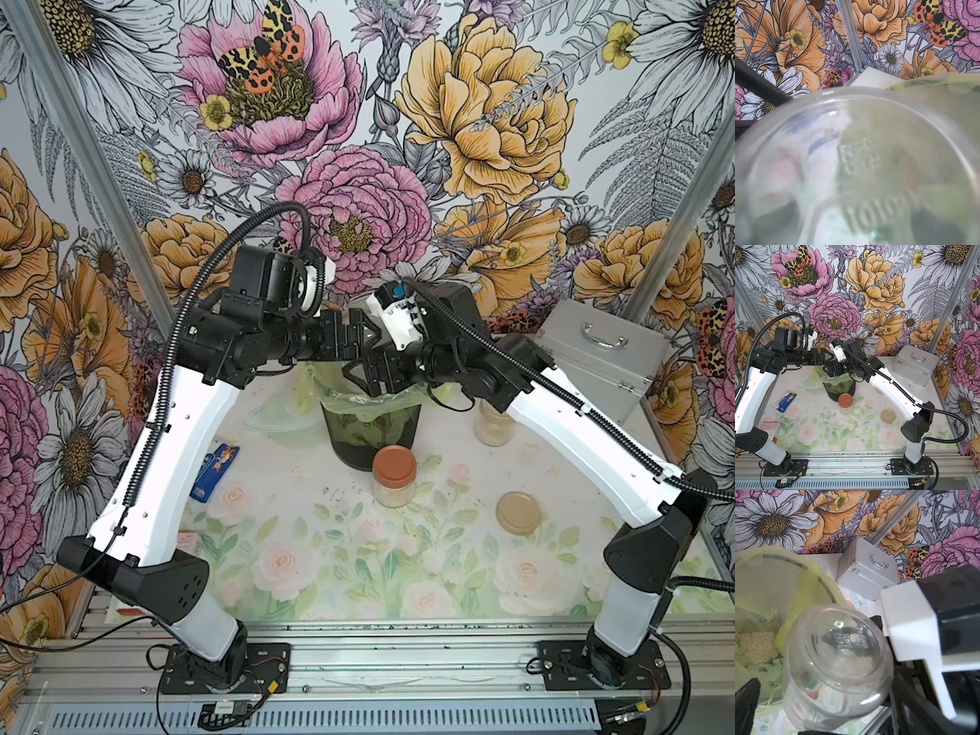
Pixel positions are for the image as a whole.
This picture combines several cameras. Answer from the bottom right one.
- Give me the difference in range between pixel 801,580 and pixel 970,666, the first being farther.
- around 188 millimeters
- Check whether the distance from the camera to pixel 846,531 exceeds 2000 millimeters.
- no
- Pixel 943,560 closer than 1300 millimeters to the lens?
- yes
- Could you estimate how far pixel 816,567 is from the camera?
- around 270 millimeters
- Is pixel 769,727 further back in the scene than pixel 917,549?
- no
